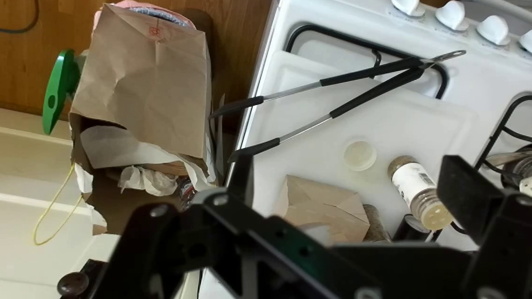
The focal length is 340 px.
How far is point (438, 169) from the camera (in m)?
0.486
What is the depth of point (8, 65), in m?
1.350
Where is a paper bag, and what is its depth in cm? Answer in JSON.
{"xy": [313, 203], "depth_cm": 44.7}
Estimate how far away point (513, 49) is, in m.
0.509
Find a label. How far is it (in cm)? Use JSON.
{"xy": [412, 180], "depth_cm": 42.4}
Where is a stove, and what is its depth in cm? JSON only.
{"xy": [337, 24], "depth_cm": 43.4}
